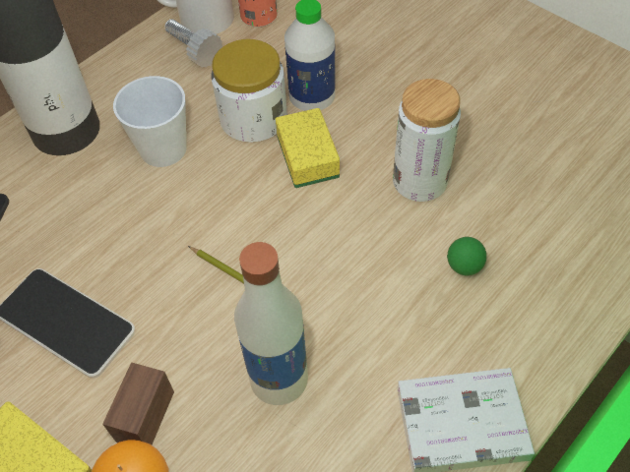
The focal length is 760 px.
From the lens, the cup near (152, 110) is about 94.3 cm away.
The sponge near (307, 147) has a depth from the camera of 90.4 cm.
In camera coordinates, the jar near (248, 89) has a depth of 88.1 cm.
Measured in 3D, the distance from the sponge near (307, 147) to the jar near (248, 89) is 9.7 cm.
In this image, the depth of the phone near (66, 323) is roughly 81.3 cm.
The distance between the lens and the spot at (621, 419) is 50.9 cm.
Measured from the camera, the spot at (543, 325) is 80.4 cm away.
